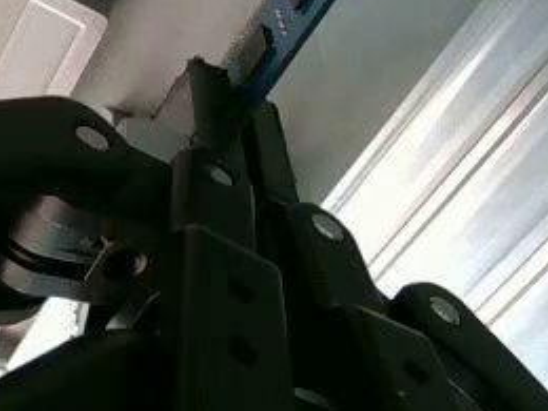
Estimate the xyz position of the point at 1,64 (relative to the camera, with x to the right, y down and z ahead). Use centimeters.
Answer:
(-6.1, -3.2, 18.2)

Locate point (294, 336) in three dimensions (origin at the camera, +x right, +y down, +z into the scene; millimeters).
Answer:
(2, 17, 113)

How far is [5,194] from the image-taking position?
0.330 feet

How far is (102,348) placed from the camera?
0.283 ft

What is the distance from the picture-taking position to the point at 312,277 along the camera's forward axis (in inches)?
4.59

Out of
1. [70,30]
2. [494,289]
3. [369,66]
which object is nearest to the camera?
[70,30]

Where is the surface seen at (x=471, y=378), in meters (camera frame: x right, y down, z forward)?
(0.026, 0.023, 0.118)

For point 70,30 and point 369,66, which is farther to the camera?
point 369,66

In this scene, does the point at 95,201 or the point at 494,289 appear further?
the point at 494,289

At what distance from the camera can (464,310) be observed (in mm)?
132

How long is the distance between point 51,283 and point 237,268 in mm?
28

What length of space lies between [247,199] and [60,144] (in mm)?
30

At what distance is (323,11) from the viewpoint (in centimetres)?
14.9

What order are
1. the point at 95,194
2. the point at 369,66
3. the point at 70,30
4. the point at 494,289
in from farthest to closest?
the point at 494,289, the point at 369,66, the point at 70,30, the point at 95,194

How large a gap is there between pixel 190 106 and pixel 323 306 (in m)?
0.054

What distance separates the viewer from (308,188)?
0.219 m

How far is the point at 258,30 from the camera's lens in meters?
0.157

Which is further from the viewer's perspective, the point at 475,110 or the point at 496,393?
the point at 475,110

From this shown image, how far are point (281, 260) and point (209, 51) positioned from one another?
3.36 inches

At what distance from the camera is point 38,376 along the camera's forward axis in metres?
0.079

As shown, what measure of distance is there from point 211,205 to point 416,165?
0.118 metres

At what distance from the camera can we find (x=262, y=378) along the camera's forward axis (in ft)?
0.278
